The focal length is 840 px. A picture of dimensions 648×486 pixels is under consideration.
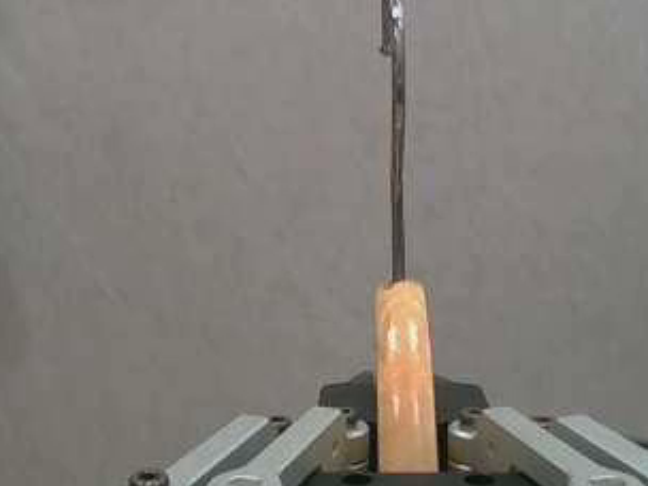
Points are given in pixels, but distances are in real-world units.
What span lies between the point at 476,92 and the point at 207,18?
1.352 feet

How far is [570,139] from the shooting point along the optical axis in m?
1.153

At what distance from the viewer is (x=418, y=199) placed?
46.67 inches

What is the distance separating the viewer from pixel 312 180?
1.212m

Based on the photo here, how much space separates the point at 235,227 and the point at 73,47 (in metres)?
0.373

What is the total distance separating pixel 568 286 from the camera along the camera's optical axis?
1.156 meters

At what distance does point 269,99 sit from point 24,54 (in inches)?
15.42

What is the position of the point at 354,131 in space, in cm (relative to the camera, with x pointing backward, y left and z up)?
(-120.1, -4.6, 16.2)

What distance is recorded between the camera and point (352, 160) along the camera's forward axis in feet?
3.944

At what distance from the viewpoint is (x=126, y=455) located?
1258 mm

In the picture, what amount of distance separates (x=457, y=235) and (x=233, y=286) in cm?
33.3

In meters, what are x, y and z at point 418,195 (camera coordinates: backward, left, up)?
(-1.185, -0.136, 0.069)

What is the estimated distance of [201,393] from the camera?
124.1cm

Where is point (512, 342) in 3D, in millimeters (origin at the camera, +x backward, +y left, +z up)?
(-1169, -266, -139)

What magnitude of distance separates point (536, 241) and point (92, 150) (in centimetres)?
66.8

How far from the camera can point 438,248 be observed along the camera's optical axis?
3.885ft

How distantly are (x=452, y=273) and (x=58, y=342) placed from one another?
0.598 meters

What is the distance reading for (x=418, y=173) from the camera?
1115 mm
